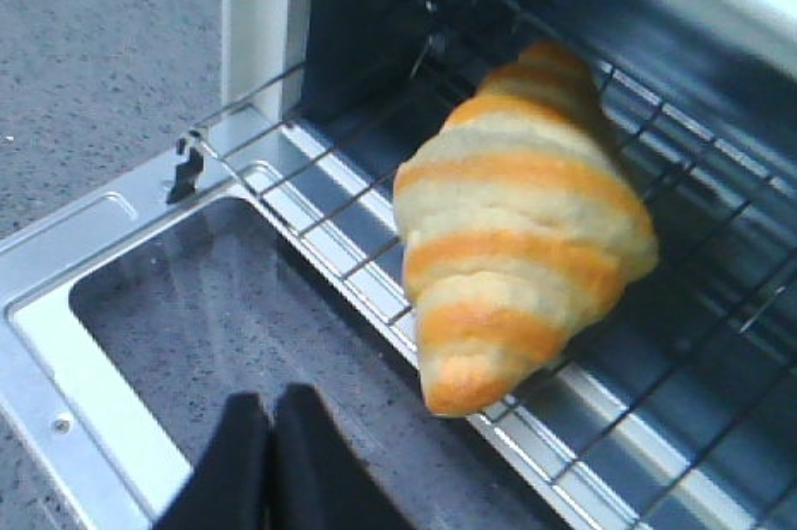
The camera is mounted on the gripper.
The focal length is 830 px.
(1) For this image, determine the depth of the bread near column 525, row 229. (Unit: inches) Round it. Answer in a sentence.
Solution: The distance between the lens and the bread near column 525, row 229 is 10 in.
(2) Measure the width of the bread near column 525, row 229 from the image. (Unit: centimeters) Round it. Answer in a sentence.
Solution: Measured across, the bread near column 525, row 229 comes to 7 cm.
